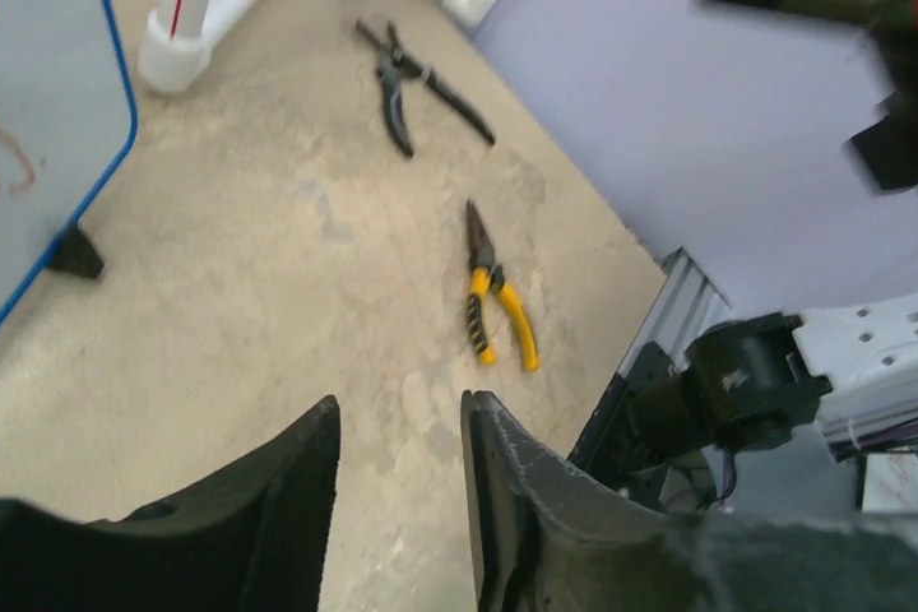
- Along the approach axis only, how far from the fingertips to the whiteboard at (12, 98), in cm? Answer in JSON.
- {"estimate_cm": 12.8}
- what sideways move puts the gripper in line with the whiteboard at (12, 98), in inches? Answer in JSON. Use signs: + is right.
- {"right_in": -6.4}
